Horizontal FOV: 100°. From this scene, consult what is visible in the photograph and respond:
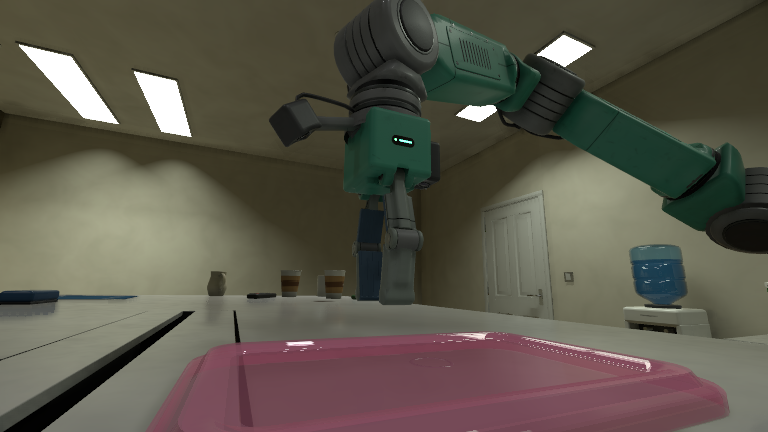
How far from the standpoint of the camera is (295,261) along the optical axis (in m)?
4.417

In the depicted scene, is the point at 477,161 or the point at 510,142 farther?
the point at 477,161

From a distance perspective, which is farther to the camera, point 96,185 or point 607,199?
point 96,185

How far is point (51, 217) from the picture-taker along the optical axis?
3.455 metres

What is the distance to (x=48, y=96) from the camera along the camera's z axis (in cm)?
312.8

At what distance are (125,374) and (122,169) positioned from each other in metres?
4.659

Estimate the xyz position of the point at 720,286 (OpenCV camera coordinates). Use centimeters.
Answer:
(206.7, 43.3, 200.5)

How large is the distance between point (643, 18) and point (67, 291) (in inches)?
217.88

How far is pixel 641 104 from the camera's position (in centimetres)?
251.8

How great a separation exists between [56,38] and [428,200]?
4340 mm

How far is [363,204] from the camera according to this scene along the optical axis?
16.379ft

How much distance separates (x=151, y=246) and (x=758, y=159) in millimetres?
5272

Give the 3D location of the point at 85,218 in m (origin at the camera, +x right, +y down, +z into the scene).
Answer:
(-3.267, 0.027, 3.571)

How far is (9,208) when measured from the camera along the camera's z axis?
3332 mm

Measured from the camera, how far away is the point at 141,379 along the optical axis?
0.601ft

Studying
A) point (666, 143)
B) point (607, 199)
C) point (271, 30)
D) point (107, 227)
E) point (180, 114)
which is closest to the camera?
point (666, 143)

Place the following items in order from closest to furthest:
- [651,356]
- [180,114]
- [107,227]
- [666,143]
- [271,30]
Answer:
[651,356], [666,143], [271,30], [180,114], [107,227]

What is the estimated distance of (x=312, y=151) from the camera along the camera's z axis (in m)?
4.303

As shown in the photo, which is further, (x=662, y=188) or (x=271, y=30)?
(x=271, y=30)

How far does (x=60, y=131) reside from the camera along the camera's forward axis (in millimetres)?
3619

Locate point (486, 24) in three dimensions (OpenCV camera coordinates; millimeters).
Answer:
(683, -1276, 2174)

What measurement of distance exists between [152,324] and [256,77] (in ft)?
9.242

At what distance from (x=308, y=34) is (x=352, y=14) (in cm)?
37.2
